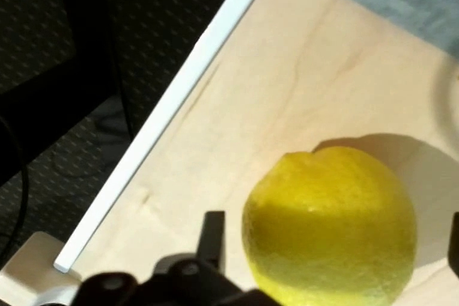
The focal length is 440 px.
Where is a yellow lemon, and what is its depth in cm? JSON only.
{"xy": [329, 220], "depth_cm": 15.4}
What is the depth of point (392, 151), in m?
0.194
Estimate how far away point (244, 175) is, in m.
0.205
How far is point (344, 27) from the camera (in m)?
0.169
